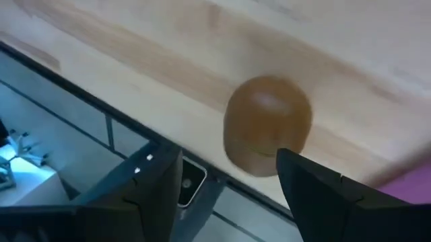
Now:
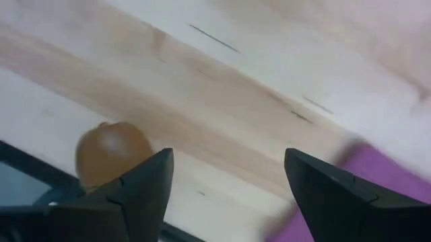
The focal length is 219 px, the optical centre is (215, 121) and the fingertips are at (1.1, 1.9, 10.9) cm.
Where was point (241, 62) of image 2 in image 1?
[298, 30]
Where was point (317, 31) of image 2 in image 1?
out of view
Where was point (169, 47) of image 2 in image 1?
[224, 20]
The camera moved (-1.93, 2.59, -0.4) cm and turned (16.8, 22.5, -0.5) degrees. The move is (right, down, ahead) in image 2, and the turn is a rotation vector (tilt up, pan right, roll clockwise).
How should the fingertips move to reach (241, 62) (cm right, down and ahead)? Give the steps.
Match in image 1: (298, 30)
Lens distortion: small
Corrected for the turn = (298, 30) rotated by (-16.8, -22.5, 0.5) degrees = (206, 103)
Shift in y = 103 - 62 = 41 px
Pixels from centre = 103 - 121 = -18 px
Depth = (focal length * move down - pixels from centre * move ahead) / shift = (219 * 2.59 - (-18) * (-0.4)) / 41 = (567.21 - 7.2) / 41 = 560.01 / 41 = 13.7 cm
Right of the camera = (x - centre x) * depth / focal length = (241 - 215) * 13.7 / 219 = 1.6 cm
Down from the camera = (y - centre y) * depth / focal length = (62 - 121) * 13.7 / 219 = -3.7 cm
From the fingertips = (right, down, depth) - fingertips = (1.6, -3.7, 13.7) - (1.1, 1.9, 10.9) = (0.5, -5.6, 2.8) cm
Would the fingertips close on that exact spot? no
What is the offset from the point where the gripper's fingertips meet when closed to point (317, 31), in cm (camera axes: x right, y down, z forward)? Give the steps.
Match in image 1: out of view, so can't triangulate
Depth ≈ 13.5 cm
Right of the camera = (x - centre x) * depth / focal length = (317 - 215) * 13.5 / 219 = 6.3 cm
Down from the camera = (y - centre y) * depth / focal length = (31 - 121) * 13.5 / 219 = -5.5 cm
From the fingertips = (right, down, depth) - fingertips = (6.3, -5.5, 13.5) - (1.1, 1.9, 10.9) = (5.2, -7.4, 2.6) cm
Would the fingertips close on that exact spot? no
